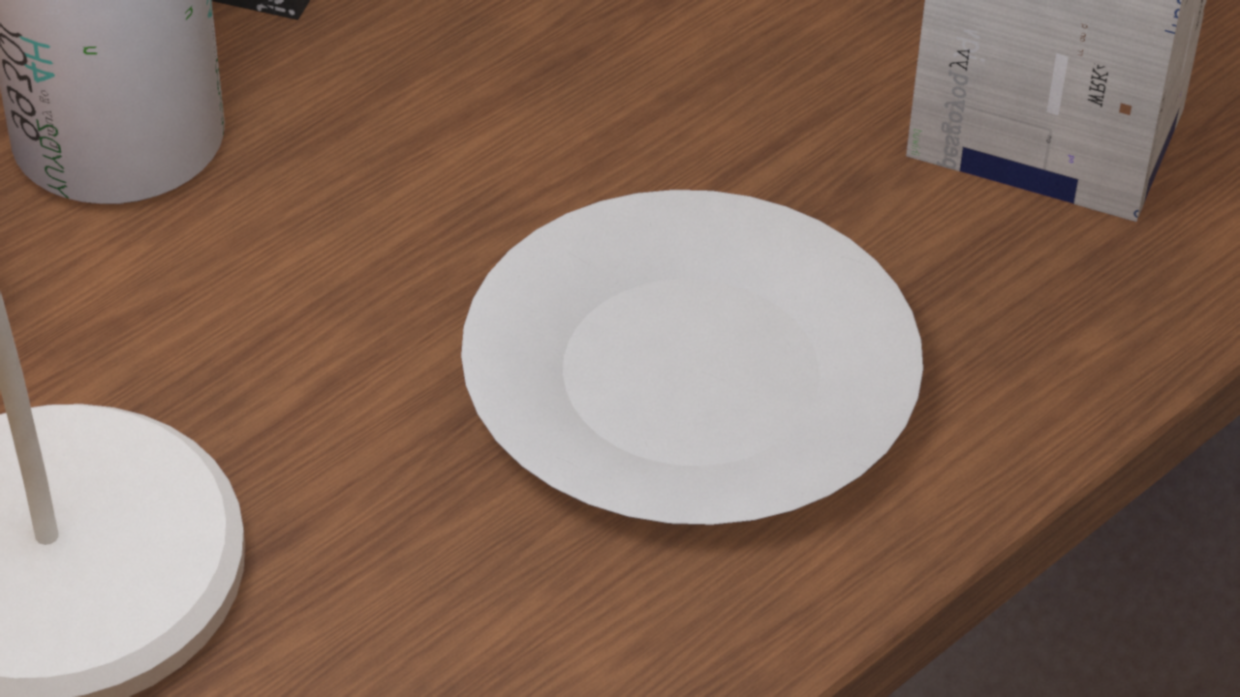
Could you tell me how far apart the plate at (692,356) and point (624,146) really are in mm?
112

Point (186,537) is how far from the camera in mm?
907

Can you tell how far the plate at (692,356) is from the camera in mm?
984

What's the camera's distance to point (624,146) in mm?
1063

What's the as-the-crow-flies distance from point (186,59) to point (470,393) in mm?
160

